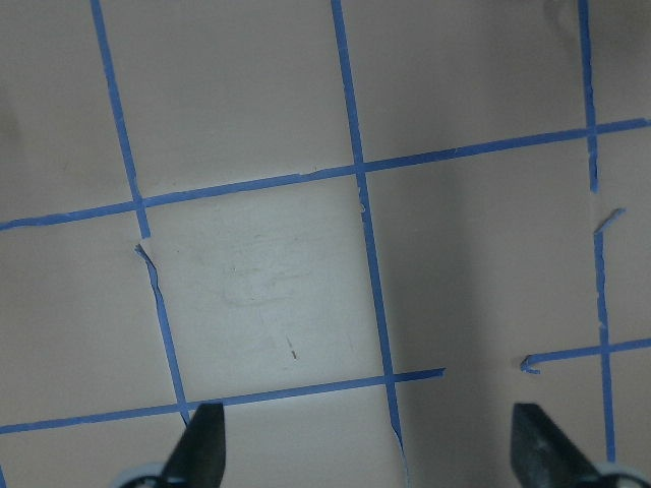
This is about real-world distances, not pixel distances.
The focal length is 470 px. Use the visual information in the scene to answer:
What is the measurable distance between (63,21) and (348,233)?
14.25 inches

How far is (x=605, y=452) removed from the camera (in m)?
0.543

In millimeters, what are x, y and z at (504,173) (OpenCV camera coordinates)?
(183, -76, 492)

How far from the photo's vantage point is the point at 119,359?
538 mm

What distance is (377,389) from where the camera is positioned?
536mm

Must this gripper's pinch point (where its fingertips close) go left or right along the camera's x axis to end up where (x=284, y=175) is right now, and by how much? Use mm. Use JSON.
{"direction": "left", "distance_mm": 59}

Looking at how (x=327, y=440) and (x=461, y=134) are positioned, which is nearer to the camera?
(x=461, y=134)

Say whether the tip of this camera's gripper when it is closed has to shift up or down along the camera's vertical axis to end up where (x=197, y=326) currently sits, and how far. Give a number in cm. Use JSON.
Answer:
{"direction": "down", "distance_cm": 3.3}

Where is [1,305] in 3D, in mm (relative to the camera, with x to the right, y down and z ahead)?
(-369, 67, 530)

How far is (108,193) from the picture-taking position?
0.506 metres

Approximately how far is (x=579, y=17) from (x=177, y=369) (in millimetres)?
563

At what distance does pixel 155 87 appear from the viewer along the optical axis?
19.13 inches

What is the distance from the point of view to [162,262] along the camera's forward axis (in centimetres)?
51.8

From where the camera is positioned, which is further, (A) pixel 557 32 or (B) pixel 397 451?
(B) pixel 397 451

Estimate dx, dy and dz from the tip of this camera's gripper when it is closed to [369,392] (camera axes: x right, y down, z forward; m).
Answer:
(0.035, 0.110, 0.377)

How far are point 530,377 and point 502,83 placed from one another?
1.051 feet

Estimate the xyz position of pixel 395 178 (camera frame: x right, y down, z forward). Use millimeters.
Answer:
(70, -71, 496)

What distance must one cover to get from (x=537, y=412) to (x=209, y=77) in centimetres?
44.9

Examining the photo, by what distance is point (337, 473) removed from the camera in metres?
0.555

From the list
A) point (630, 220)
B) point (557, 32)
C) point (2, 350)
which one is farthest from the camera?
point (2, 350)

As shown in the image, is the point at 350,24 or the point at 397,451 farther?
the point at 397,451

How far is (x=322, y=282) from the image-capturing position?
1.695ft

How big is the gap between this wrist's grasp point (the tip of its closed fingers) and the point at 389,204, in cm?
35.9

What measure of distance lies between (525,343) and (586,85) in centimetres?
27.7

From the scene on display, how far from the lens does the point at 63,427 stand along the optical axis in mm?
554

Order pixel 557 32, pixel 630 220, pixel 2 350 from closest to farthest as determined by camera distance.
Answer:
pixel 557 32 → pixel 630 220 → pixel 2 350

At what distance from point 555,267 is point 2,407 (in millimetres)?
651
